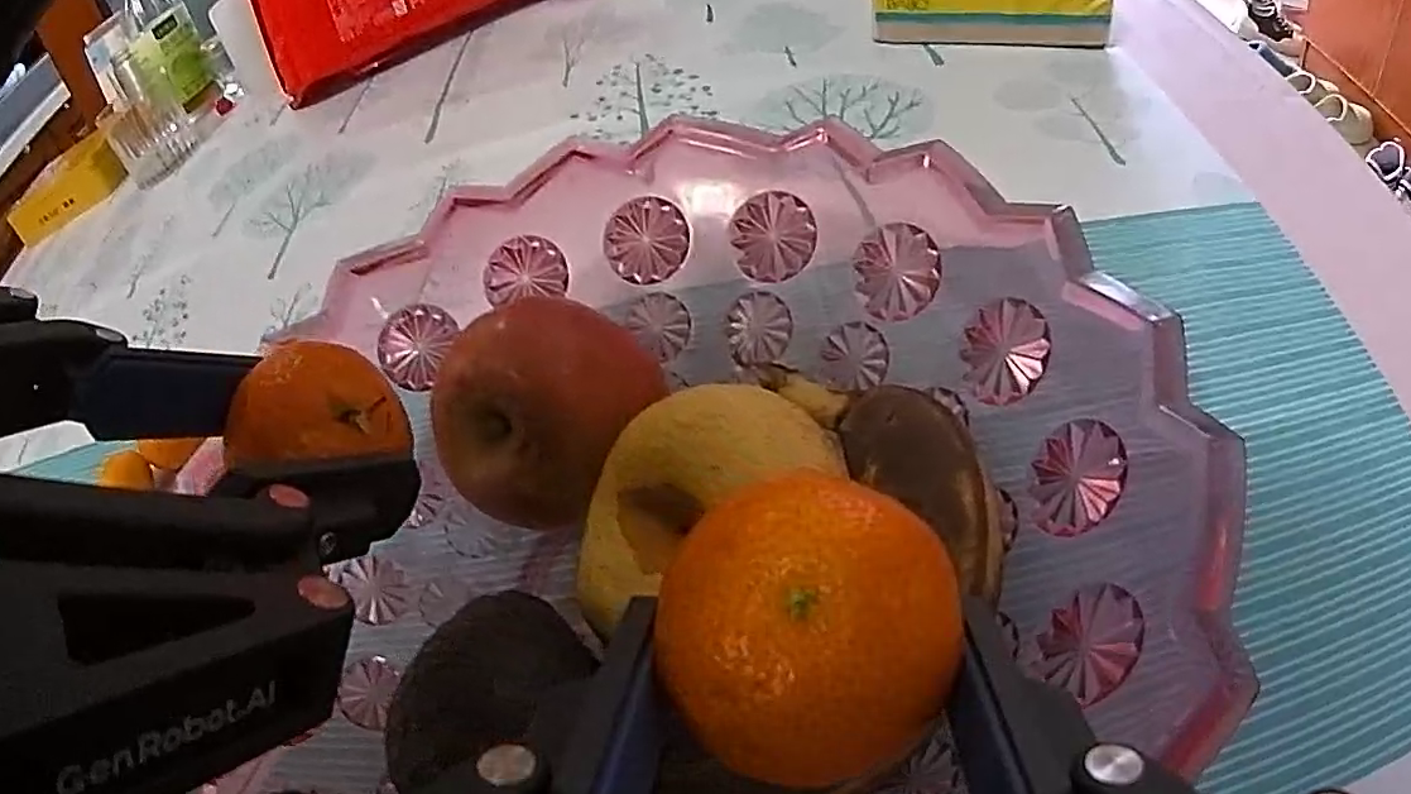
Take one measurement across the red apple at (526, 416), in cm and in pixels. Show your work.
True span ≈ 6.2 cm
Edge pixels: (468, 501), (598, 312)
Apparent span = √((598 − 468)² + (501 − 312)²) = 229 px
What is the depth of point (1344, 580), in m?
0.19
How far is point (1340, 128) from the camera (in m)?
1.47
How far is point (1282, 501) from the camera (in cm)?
21.0
